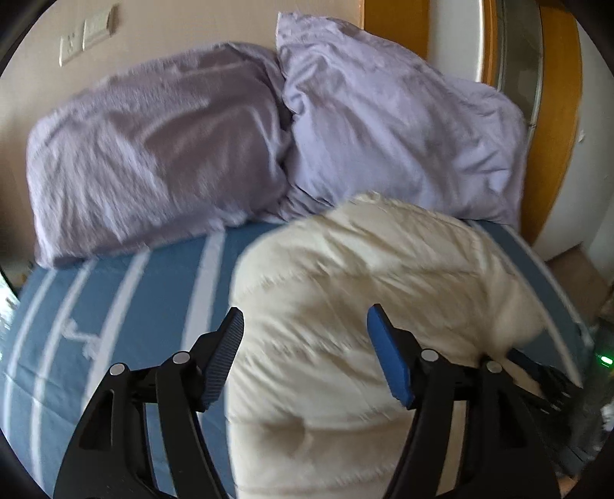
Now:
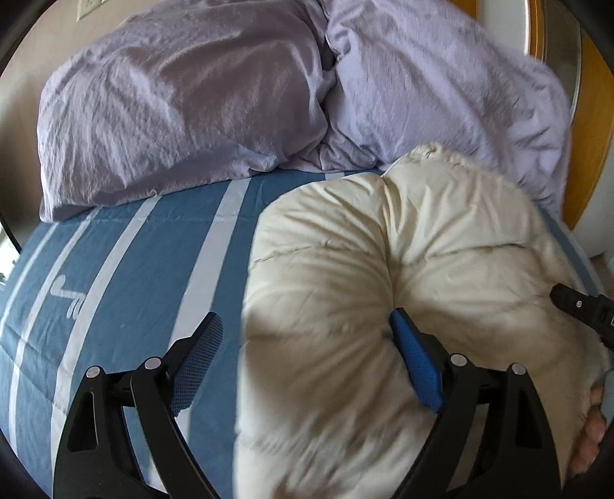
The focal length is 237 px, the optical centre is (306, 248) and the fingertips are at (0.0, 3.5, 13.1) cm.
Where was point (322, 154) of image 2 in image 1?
[283, 207]
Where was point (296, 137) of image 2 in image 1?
[261, 195]
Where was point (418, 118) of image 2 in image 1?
[363, 170]
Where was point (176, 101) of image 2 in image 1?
[159, 171]
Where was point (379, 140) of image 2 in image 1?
[331, 191]
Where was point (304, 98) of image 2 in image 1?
[265, 160]
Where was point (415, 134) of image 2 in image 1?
[360, 184]
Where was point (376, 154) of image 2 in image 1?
[330, 203]
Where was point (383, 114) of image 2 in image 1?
[333, 170]
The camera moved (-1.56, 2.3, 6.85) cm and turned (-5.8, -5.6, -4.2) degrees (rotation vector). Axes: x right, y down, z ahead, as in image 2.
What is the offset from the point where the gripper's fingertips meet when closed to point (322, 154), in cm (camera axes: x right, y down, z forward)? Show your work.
In image 1: (283, 207)
Lens distortion: too large to triangulate
Depth by eye ≈ 31.7 cm
Right of the camera ≈ 2.3 cm
Down from the camera ≈ -13.3 cm
Offset = (right, down, depth) − fingertips = (2.3, -13.3, 31.7) − (0.0, 3.5, 13.1) = (2.3, -16.8, 18.6) cm
Between the fingers? no
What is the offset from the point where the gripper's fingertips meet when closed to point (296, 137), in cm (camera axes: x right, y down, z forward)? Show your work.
In image 1: (261, 195)
Lens distortion: too large to triangulate
Depth by eye ≈ 28.6 cm
Right of the camera ≈ -1.3 cm
Down from the camera ≈ -14.6 cm
Offset = (right, down, depth) − fingertips = (-1.3, -14.6, 28.6) − (0.0, 3.5, 13.1) = (-1.3, -18.1, 15.5) cm
Between the fingers? no
